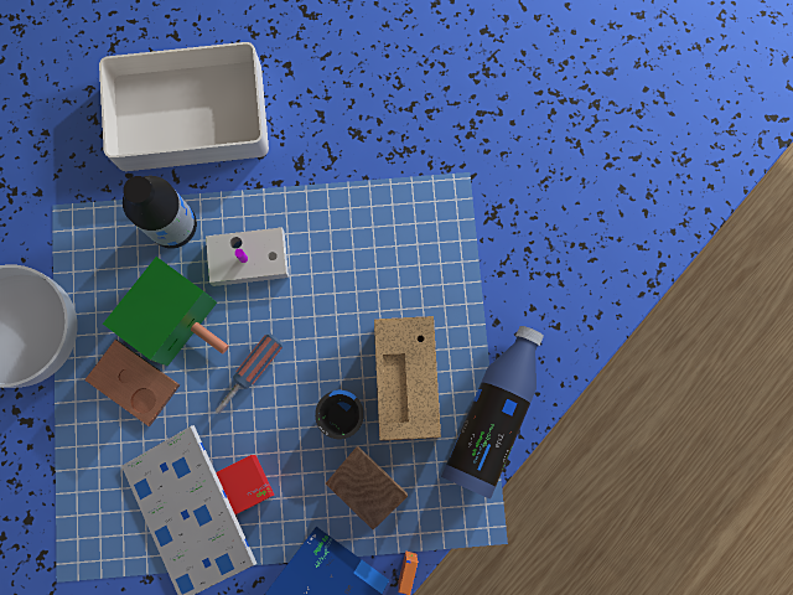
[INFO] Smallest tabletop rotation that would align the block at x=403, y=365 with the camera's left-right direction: 87 deg
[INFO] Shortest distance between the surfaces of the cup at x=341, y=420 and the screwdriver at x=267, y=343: 3.1in
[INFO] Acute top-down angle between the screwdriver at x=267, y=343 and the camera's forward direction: 38 deg
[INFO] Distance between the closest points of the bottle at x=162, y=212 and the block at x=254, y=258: 0.8in
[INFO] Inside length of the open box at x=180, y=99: 7.3in
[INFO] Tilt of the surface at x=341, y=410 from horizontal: 1 deg
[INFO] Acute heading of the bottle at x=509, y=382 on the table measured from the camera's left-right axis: 66 deg
